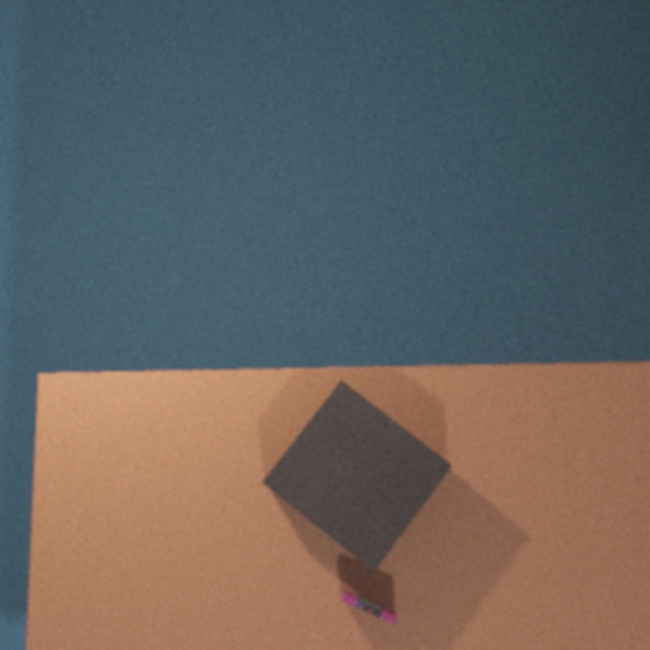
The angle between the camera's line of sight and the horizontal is 79°.
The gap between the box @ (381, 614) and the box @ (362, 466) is 1 inch.
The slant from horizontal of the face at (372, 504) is 0°.
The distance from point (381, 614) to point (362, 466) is 5 inches.
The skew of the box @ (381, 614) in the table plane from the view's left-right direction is 24°.
